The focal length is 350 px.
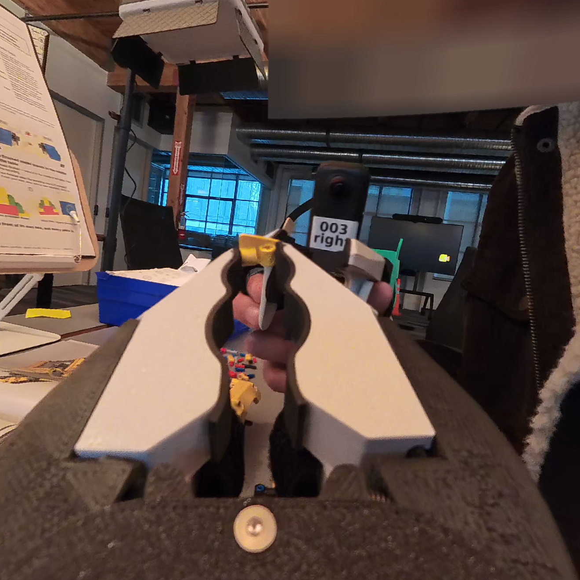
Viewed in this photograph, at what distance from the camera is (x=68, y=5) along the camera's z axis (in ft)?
12.724

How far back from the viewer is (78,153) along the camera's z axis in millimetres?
4467

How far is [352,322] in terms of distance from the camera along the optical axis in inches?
3.74

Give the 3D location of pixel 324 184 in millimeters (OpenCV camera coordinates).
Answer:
(28, -90, 302)

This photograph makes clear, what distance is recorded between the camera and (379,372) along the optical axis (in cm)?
8.1

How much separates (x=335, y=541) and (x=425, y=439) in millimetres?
27

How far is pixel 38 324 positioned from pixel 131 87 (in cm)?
60.5

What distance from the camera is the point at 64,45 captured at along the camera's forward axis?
3996 mm

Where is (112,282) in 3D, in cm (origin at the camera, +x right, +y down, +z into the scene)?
(-35.1, -1.6, 66.7)

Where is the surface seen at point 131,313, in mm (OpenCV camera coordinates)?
(-315, 46, 673)

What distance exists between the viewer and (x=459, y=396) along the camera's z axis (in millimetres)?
77

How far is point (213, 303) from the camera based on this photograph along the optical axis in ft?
0.323

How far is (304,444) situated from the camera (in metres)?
0.080

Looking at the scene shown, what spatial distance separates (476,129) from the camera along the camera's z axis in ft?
16.744
